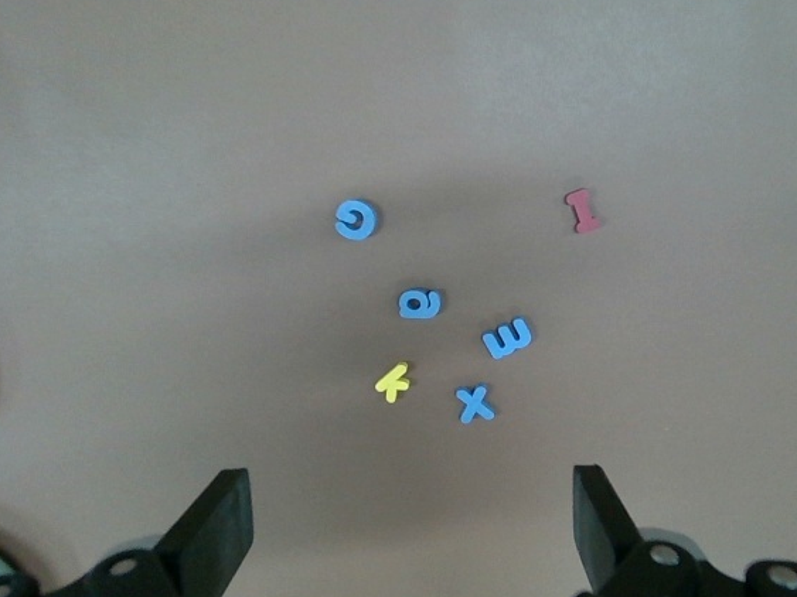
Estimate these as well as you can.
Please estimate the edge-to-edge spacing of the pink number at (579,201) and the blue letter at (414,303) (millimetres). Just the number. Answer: 119
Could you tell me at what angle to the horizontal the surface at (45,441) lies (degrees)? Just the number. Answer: 0
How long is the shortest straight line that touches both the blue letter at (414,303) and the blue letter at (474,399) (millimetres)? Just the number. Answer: 69
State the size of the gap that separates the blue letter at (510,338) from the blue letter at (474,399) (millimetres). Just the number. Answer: 27
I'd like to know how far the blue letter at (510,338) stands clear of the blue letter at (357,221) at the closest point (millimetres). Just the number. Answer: 122
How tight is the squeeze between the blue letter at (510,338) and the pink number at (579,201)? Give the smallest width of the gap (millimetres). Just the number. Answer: 82
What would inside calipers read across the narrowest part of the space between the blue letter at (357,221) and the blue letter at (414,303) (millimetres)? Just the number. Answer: 53
